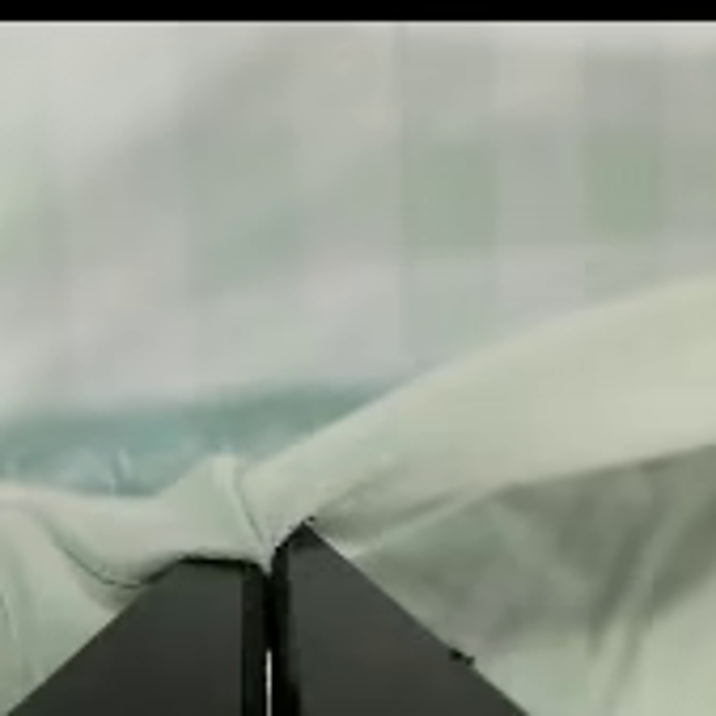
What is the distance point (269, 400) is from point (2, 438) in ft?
0.29

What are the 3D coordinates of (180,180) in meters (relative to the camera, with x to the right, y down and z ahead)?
(-0.057, -0.057, 0.324)

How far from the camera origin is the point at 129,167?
1.035 ft

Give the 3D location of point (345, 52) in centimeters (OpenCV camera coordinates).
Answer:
(-0.4, -10.3, 34.8)

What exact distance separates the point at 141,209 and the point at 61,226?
2.6 centimetres

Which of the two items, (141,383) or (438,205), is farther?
(438,205)

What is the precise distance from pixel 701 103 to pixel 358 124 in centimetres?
15.2

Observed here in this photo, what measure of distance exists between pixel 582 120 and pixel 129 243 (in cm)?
18.2

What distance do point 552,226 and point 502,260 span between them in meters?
0.03

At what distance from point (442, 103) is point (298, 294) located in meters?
0.09

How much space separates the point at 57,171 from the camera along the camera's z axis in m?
0.30

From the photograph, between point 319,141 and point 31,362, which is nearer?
point 31,362

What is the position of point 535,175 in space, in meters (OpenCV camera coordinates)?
(0.066, -0.067, 0.386)

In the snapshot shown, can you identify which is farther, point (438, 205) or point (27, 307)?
point (438, 205)

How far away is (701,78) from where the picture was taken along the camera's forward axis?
16.43 inches

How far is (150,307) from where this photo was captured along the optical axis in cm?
32.1

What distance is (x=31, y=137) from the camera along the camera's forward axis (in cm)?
30.1

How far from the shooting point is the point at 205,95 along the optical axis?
32.6cm

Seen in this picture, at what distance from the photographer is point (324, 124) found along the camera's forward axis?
34.6 centimetres

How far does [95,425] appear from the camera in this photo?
0.31m

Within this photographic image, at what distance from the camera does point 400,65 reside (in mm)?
358
